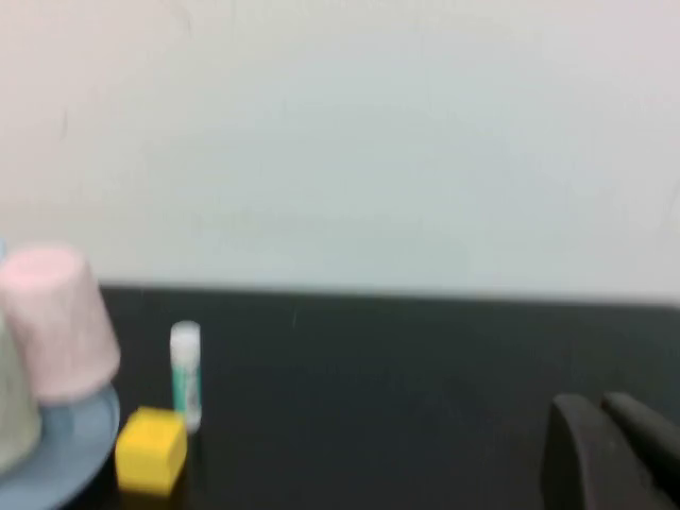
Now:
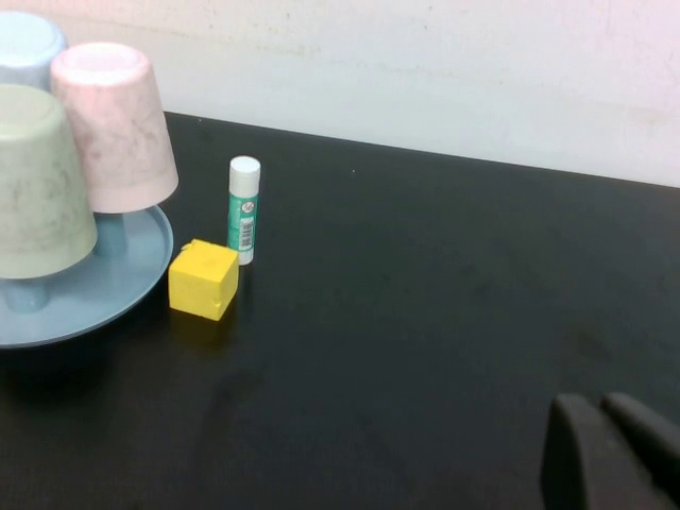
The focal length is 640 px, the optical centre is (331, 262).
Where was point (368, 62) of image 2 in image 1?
[295, 216]
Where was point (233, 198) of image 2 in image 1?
[175, 362]
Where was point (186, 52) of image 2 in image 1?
[126, 225]
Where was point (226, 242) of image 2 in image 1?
[172, 406]
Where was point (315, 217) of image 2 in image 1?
[258, 369]
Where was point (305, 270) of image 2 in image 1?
[251, 426]
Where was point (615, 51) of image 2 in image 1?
[513, 184]
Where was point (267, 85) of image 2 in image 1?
[205, 246]
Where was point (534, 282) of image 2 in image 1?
[472, 407]
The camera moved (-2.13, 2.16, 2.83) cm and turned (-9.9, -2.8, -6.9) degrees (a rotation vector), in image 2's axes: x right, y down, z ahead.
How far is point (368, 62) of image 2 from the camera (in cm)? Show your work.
In image 1: (295, 216)
Lens distortion: small
Corrected for the turn = (295, 216) rotated by (9.9, 2.8, 6.9) degrees = (338, 100)
Parallax in y = 100 - 62 = 38 px
Pixels from centre = 100 - 262 = -162 px
Depth = (focal length × move down - pixels from centre × move ahead) / parallax = (640 × 2.16 - (-162) × 2.83) / 38 = (1382.4 - (-458.46)) / 38 = 1840.86 / 38 = 48.4 cm
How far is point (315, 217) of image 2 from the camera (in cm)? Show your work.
In image 1: (258, 369)
Lens distortion: small
Corrected for the turn = (258, 369) rotated by (9.9, 2.8, 6.9) degrees = (285, 250)
Parallax in y = 250 - 217 = 33 px
Pixels from centre = 250 - 262 = -12 px
Depth = (focal length × move down - pixels from centre × move ahead) / parallax = (640 × 2.16 - (-12) × 2.83) / 33 = (1382.4 - (-33.96)) / 33 = 1416.36 / 33 = 42.9 cm
